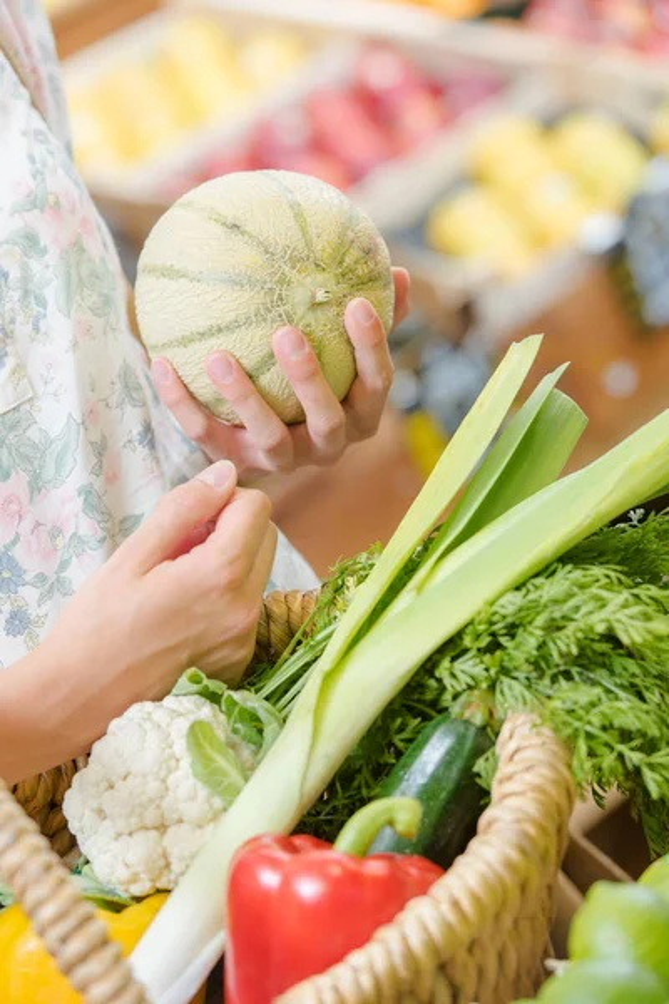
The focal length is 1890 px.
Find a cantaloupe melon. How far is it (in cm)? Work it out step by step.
Location: (260, 281)
Opposite edges: (139, 318), (383, 245)
Apparent size = √((383 − 139)² + (318 − 245)²) = 255 px
Actual size ≈ 15.0 cm
Distance = focal length × actual size ÷ apparent size = 1890 × 15.0 ÷ 255 = 111.2 cm
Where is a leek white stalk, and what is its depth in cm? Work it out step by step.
Location: (418, 521)
Opposite edges: (153, 998), (539, 335)
Apparent size = √((539 − 153)² + (998 − 335)²) = 767 px
Actual size ≈ 36.0 cm
Distance = focal length × actual size ÷ apparent size = 1890 × 36.0 ÷ 767 = 88.7 cm
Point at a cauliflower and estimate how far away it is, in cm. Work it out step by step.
Location: (148, 795)
Opposite edges: (111, 886), (191, 696)
Apparent size = √((191 − 111)² + (886 − 696)²) = 206 px
Actual size ≈ 9.8 cm
Distance = focal length × actual size ÷ apparent size = 1890 × 9.8 ÷ 206 = 89.9 cm
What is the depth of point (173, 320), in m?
1.117
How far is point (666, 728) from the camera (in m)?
0.861
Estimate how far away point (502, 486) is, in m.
0.977
